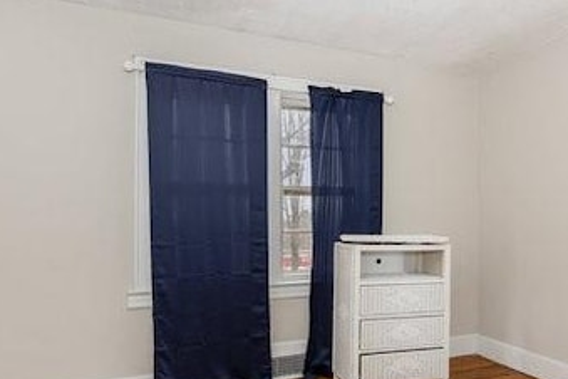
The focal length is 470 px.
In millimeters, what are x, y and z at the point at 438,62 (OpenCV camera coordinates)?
(1280, -1030, 3818)

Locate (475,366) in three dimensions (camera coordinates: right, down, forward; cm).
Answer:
(155, 143, 356)

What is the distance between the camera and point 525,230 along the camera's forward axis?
347 centimetres

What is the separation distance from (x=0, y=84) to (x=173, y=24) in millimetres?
1074

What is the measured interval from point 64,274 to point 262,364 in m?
1.37

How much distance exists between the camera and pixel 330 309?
341cm

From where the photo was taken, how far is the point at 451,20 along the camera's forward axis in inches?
121

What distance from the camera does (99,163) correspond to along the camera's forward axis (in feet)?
10.2

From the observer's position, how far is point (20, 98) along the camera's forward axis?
299cm

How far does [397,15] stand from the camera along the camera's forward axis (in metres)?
3.05

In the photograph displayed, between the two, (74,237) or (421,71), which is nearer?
(74,237)

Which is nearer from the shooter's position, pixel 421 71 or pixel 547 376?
pixel 547 376

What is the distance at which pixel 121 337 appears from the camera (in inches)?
121

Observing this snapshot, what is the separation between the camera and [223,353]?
3.15 meters

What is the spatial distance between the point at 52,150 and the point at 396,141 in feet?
7.90

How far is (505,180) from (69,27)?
3.28 meters

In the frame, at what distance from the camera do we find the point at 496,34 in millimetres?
3221

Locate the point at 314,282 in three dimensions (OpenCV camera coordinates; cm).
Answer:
(23, 69, 342)

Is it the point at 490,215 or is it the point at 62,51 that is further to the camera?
the point at 490,215

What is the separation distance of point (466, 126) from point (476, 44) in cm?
80

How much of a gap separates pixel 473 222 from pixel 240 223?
2.07 metres
